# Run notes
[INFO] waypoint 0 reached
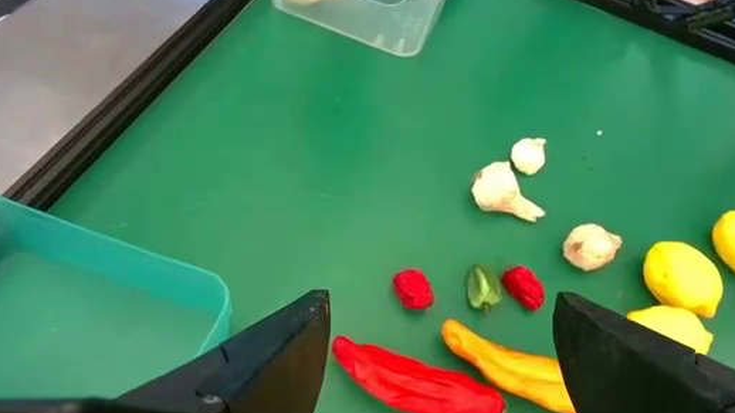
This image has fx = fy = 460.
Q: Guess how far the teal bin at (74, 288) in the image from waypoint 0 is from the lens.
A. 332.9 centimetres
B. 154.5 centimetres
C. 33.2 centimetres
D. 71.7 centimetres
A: C. 33.2 centimetres
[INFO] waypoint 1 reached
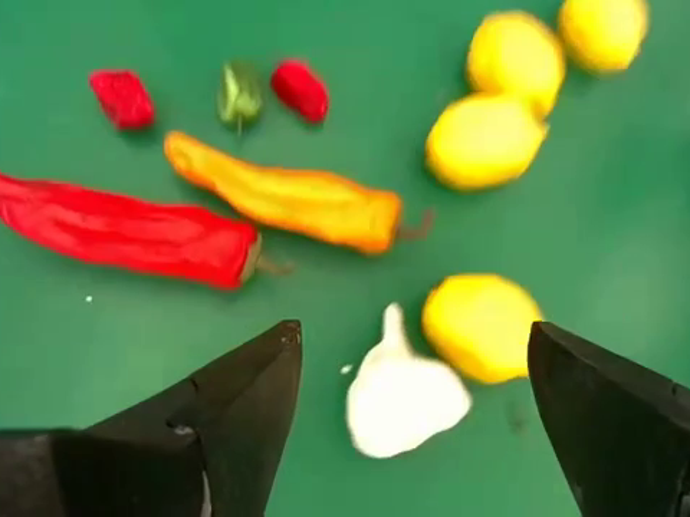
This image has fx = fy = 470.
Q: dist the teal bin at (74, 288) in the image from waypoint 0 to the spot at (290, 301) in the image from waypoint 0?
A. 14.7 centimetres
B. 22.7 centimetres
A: A. 14.7 centimetres
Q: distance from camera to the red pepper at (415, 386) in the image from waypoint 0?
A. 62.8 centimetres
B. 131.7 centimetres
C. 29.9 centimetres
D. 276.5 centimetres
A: C. 29.9 centimetres
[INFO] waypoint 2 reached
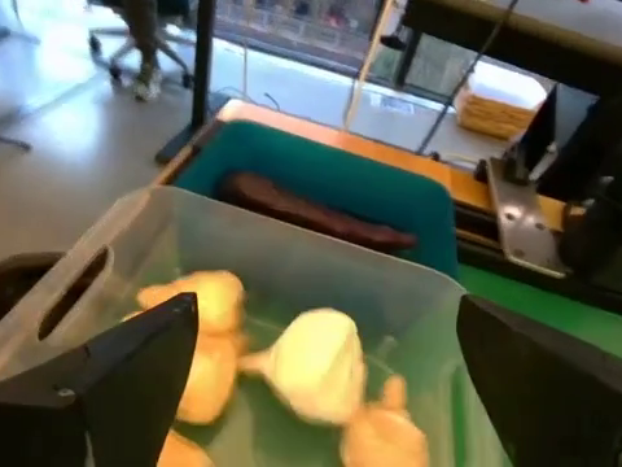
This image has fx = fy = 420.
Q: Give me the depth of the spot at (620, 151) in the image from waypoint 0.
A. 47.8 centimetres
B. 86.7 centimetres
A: A. 47.8 centimetres
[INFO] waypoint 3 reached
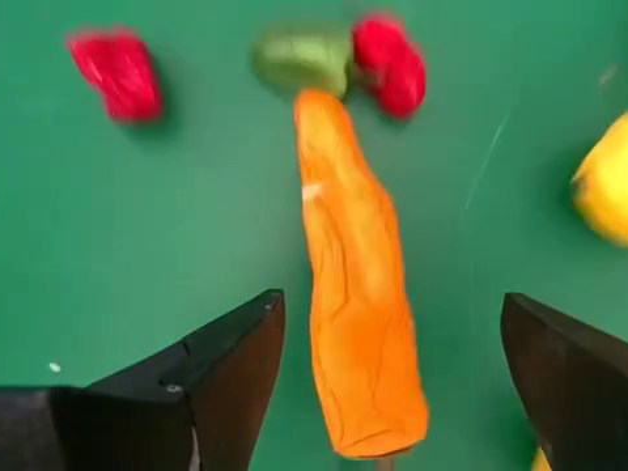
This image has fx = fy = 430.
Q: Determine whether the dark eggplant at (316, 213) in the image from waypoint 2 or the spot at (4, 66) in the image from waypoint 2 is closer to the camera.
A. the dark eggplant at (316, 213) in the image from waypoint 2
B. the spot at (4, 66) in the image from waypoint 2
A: A. the dark eggplant at (316, 213) in the image from waypoint 2
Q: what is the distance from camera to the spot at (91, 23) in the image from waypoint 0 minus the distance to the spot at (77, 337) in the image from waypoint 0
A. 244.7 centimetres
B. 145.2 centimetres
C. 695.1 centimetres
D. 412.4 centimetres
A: B. 145.2 centimetres
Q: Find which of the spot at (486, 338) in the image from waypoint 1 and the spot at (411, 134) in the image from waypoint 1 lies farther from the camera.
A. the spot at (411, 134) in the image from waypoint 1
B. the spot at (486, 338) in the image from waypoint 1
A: A. the spot at (411, 134) in the image from waypoint 1
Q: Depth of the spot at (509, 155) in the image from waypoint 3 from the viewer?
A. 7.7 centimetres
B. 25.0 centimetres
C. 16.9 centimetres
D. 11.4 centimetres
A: C. 16.9 centimetres
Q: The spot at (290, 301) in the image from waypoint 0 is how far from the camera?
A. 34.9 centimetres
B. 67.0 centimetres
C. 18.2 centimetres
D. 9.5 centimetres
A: A. 34.9 centimetres
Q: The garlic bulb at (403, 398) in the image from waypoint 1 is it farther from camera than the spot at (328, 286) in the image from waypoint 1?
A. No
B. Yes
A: A. No
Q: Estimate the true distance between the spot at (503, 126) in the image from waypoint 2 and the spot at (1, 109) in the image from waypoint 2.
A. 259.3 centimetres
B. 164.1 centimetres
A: A. 259.3 centimetres
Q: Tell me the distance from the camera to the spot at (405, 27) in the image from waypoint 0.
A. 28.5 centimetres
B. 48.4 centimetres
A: B. 48.4 centimetres
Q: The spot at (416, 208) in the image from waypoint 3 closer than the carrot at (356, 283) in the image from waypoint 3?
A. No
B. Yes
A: A. No
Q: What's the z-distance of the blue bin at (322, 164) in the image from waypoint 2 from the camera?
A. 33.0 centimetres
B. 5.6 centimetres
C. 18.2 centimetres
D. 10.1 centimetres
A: A. 33.0 centimetres
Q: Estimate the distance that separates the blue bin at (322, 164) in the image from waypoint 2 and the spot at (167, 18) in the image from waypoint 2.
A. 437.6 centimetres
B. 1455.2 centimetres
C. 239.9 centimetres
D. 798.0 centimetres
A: C. 239.9 centimetres
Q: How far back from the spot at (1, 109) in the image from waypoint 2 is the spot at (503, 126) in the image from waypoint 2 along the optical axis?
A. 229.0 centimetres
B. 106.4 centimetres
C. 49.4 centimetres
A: C. 49.4 centimetres
